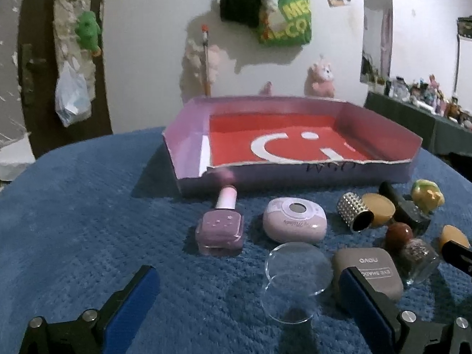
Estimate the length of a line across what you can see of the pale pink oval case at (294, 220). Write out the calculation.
Real size ≈ 5.0 cm
Edges: (262, 220), (326, 220)
Size in pixels = 326 - 262 = 64 px
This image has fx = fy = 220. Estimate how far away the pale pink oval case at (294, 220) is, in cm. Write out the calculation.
Distance = focal length · real size / size in pixels = 220 · 5.0 / 64 = 17.2 cm
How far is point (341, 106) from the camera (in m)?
0.397
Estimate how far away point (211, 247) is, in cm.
15.7
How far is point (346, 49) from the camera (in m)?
1.136
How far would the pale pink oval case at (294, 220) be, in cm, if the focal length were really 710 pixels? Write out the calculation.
Distance = focal length · real size / size in pixels = 710 · 5.0 / 64 = 55.5 cm
